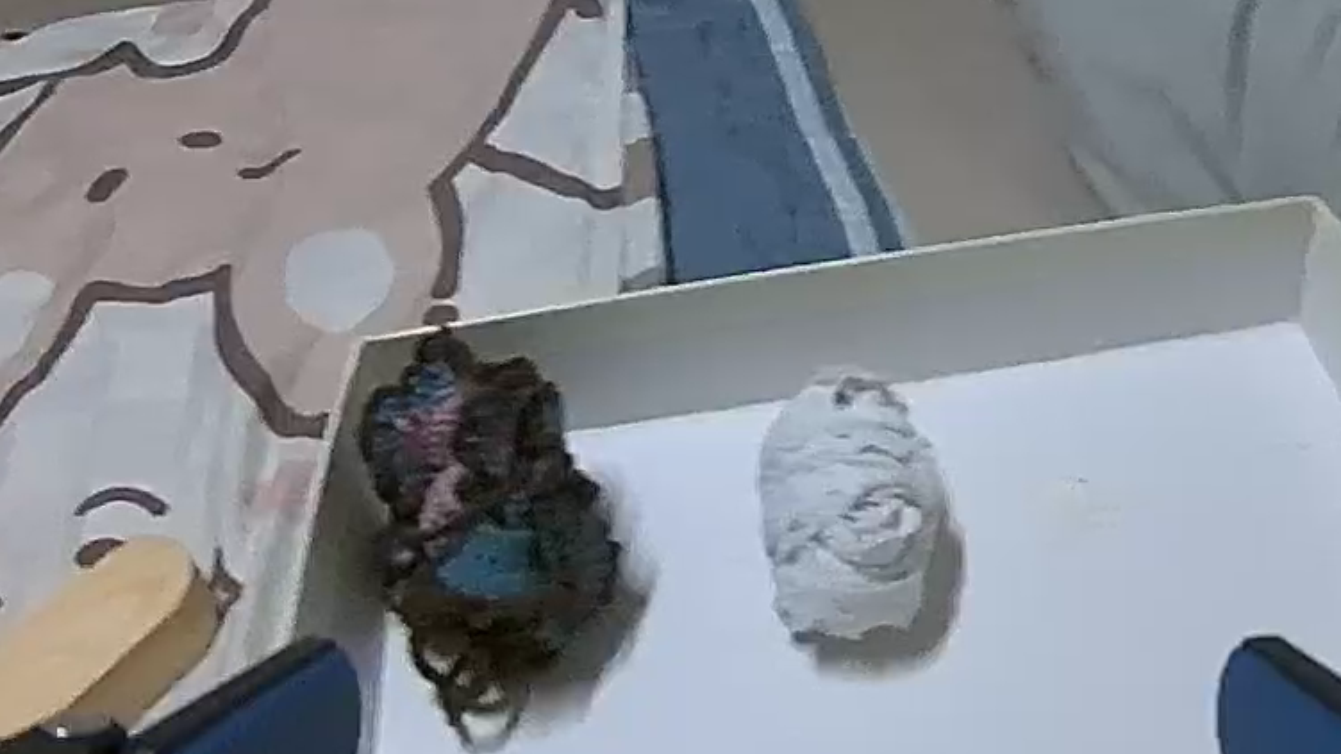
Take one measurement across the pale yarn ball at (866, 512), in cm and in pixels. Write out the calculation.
Real size ≈ 5.1 cm
Endpoints: (762, 526), (949, 502)
Apparent size = √((949 − 762)² + (526 − 502)²) = 189 px
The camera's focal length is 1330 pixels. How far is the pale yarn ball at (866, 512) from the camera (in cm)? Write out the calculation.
Depth = focal length × real size / apparent size = 1330 × 5.1 / 189 = 35.9 cm
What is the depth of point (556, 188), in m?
0.517
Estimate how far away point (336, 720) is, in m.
0.120
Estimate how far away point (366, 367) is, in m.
0.399
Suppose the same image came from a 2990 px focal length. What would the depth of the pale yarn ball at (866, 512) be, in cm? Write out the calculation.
Depth = focal length × real size / apparent size = 2990 × 5.1 / 189 = 80.7 cm
